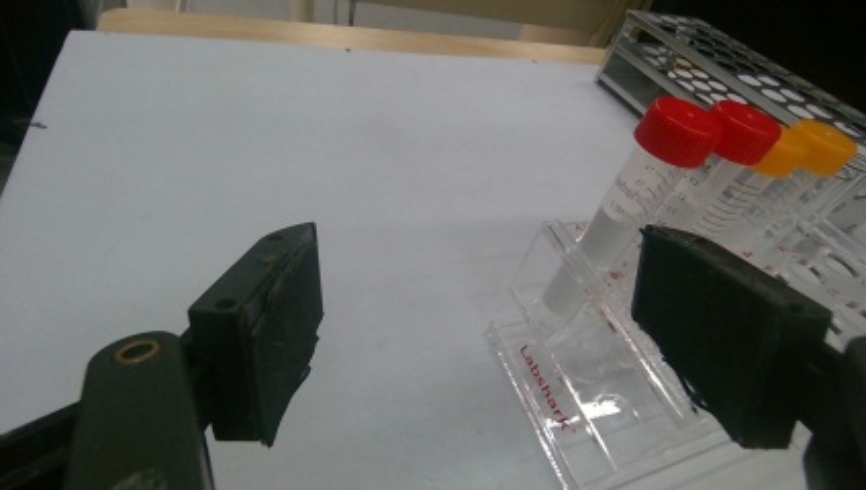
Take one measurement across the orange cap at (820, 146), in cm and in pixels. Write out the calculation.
Real span ≈ 2.1 cm
Endpoints: (796, 122), (841, 167)
Span in the image = √((841 - 796)² + (167 - 122)²) = 64 px
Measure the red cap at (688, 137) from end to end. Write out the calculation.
Real span ≈ 2.0 cm
Endpoints: (646, 114), (712, 151)
Span in the image = √((712 - 646)² + (151 - 114)²) = 76 px
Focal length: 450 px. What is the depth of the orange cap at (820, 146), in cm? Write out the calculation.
Depth = focal length · real span / span in the image = 450 · 2.1 / 64 = 14.8 cm
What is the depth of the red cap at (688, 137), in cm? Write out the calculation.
Depth = focal length · real span / span in the image = 450 · 2.0 / 76 = 11.8 cm
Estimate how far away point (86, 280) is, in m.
0.186
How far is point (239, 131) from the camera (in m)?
0.279
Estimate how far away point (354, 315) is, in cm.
20.4
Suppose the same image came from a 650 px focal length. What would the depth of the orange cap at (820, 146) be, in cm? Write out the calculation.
Depth = focal length · real span / span in the image = 650 · 2.1 / 64 = 21.3 cm
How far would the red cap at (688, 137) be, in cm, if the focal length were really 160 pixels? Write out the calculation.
Depth = focal length · real span / span in the image = 160 · 2.0 / 76 = 4.2 cm
